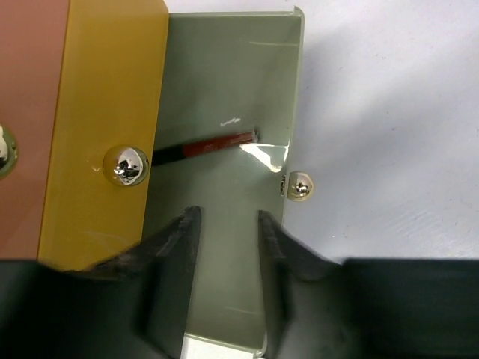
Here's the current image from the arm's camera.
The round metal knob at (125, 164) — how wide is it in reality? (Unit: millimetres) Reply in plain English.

23 mm or so.

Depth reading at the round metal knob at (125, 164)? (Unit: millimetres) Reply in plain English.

Its depth is about 151 mm.

